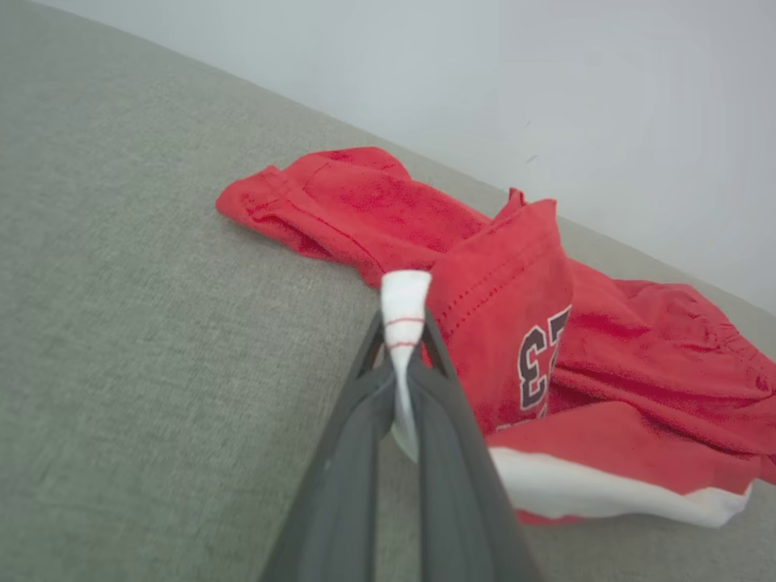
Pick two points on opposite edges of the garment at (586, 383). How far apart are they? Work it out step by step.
Real span ~ 30.0 cm
Edge pixels: (325, 152), (733, 514)
Span in the image = sqrt((733 - 325)**2 + (514 - 152)**2) = 545 px
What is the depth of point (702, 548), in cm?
18.6
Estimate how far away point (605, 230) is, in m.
0.603
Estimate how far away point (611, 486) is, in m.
0.141
